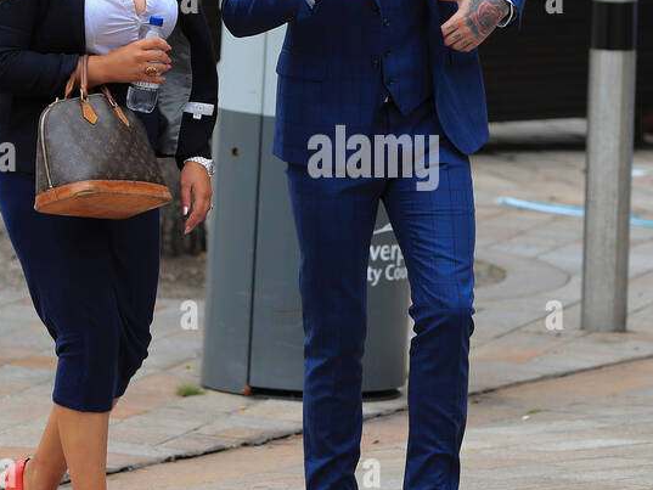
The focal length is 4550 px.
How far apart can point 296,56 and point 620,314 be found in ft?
21.0

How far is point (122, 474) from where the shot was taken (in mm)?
12605

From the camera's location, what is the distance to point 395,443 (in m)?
13.4

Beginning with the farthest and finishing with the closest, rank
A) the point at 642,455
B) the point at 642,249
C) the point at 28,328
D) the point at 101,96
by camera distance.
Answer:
the point at 642,249, the point at 28,328, the point at 642,455, the point at 101,96

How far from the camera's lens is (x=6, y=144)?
9.70 m

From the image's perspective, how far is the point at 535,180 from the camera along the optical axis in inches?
858

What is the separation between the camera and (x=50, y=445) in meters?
10.1

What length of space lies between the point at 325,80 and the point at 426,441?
0.83 m

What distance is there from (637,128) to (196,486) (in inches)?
472

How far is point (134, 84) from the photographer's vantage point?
387 inches

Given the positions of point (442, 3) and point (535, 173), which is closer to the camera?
point (442, 3)

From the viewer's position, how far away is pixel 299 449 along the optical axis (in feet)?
43.3

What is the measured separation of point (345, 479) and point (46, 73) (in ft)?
4.10

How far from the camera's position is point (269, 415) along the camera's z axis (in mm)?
13897

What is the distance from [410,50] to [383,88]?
0.40ft

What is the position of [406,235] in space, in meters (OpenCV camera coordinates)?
(0.18, -0.02, 10.07)

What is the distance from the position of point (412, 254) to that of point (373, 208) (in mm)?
188

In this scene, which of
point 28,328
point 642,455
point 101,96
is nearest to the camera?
point 101,96

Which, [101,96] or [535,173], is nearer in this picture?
[101,96]

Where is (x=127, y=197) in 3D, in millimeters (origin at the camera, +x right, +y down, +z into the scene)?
(-409, -97, 9348)

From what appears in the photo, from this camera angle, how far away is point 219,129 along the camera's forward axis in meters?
14.2

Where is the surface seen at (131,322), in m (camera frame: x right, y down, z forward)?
(-0.42, 0.17, 9.85)
